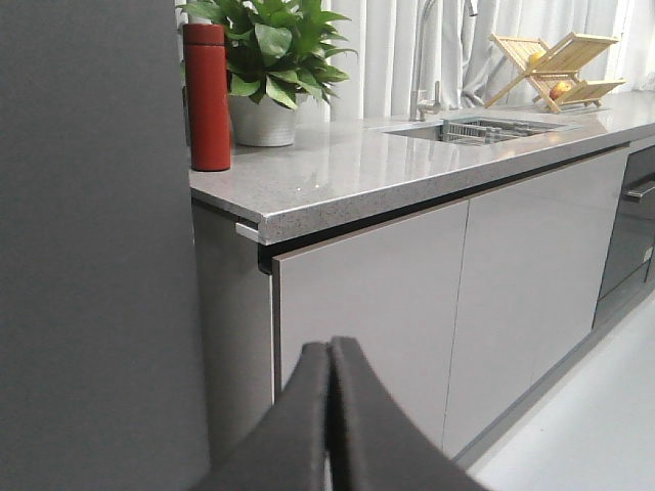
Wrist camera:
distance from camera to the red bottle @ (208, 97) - 86 centimetres
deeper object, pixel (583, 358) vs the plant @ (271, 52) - pixel (583, 358)
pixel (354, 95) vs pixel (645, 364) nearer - pixel (354, 95)
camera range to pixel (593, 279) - 188 centimetres
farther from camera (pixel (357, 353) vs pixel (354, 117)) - pixel (354, 117)
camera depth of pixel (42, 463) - 59 centimetres
